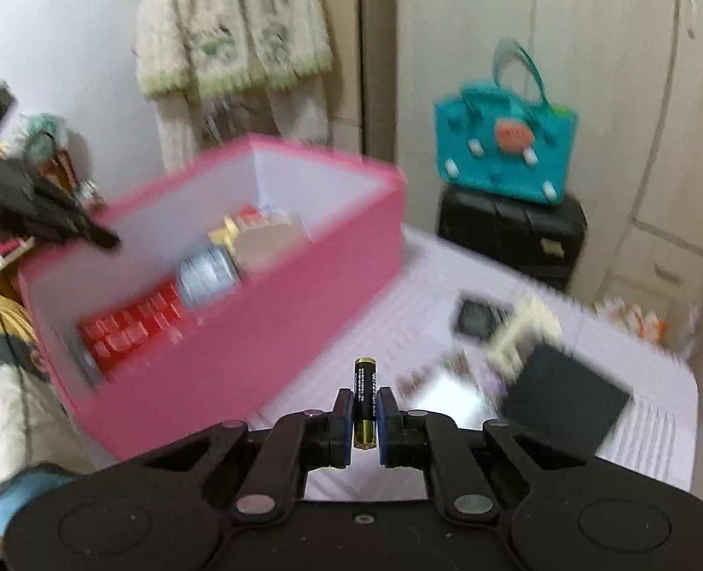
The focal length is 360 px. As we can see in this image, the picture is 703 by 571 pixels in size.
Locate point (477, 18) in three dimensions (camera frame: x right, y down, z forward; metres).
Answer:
(0.303, -0.681, 0.706)

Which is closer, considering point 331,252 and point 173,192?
point 331,252

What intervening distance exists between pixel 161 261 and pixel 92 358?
135 millimetres

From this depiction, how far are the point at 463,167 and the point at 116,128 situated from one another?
1.35 metres

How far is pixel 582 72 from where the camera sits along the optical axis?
0.65 m

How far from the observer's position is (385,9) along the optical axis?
897mm

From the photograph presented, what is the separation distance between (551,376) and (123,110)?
1653mm

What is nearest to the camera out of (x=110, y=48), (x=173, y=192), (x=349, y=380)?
(x=349, y=380)

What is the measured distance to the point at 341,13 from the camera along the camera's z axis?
95.9cm

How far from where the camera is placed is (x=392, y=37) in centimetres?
95.0

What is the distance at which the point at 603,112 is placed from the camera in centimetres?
67.8

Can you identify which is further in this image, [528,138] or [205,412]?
[528,138]

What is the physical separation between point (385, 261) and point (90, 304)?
29.5 centimetres

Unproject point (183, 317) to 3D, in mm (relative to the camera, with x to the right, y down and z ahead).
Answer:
(-157, 28, 319)

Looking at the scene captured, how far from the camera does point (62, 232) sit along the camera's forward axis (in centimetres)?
24.3

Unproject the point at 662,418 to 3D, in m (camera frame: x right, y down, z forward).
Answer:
(0.279, 0.112, 0.225)

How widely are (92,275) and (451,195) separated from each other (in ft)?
2.45

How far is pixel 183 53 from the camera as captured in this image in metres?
0.74

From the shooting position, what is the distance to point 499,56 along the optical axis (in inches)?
29.26

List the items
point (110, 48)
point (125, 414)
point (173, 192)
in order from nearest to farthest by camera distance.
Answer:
point (125, 414), point (173, 192), point (110, 48)

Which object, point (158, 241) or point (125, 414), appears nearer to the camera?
point (125, 414)

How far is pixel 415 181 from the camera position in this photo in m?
1.09

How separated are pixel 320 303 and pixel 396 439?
183 millimetres
